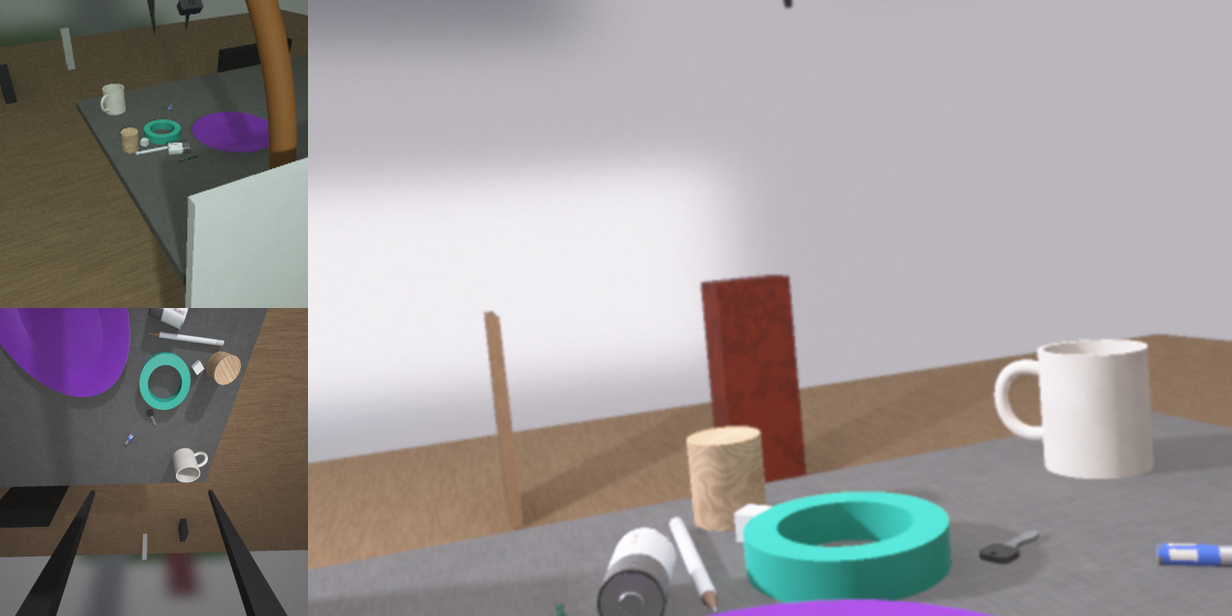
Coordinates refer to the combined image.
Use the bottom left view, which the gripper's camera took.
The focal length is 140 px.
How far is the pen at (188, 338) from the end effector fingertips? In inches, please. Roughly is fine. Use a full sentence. The pen at (188, 338) is located 12 in from the end effector's fingertips.
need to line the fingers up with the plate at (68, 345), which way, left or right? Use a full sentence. To line up with the plate at (68, 345), the gripper must shift left.
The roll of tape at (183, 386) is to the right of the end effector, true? yes
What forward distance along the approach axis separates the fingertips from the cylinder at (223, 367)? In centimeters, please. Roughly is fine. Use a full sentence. The along-axis distance from the fingertips to the cylinder at (223, 367) works out to 25 cm.
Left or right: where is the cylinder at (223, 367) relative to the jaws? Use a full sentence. In this image, the cylinder at (223, 367) sits on the gripper's right.
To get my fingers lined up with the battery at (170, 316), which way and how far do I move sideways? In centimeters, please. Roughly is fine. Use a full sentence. Lining my fingers up with the battery at (170, 316) takes a sideways move of 3 cm to the right.
